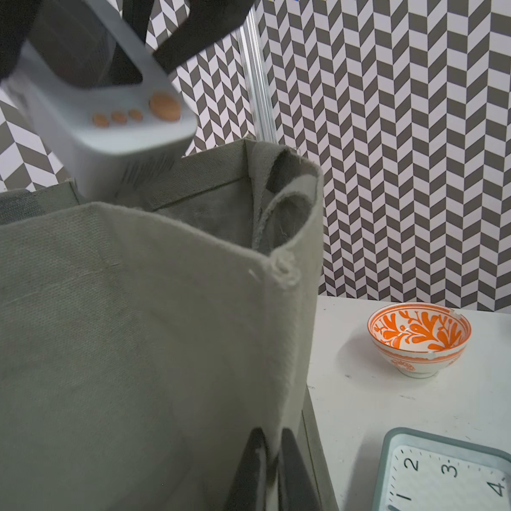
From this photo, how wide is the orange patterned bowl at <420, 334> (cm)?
10.3 cm
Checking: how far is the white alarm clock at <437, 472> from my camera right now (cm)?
22.9 cm
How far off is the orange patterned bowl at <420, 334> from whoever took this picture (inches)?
15.3 in
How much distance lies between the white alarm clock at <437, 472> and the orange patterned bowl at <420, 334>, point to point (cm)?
19.1 cm
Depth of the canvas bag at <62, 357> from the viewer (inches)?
5.1 in
